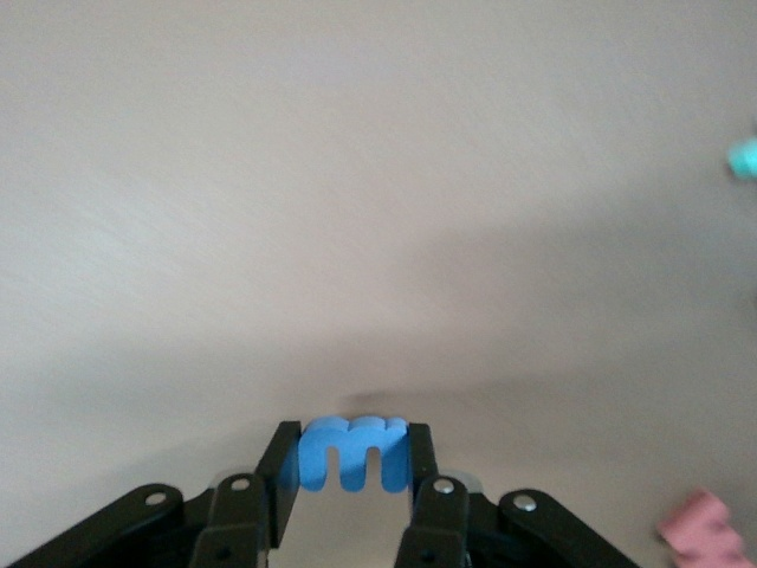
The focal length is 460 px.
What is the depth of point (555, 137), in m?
0.169
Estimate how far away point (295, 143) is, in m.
0.172
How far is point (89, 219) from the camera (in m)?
0.178
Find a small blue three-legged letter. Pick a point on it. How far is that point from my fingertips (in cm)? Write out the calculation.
Where the fingertips would meet: at (353, 462), depth ~ 16.4 cm
Small blue three-legged letter: at (353, 451), depth ~ 15.2 cm
Forward = object depth - fingertip depth = 15.2 - 16.4 = -1.2 cm
Right of the fingertips ~ 0.1 cm
Down from the fingertips ~ -0.8 cm
Distance = sqrt(forward**2 + right**2 + down**2) = sqrt((-1.2)**2 + 0.1**2 + (-0.8)**2) = 1.4 cm
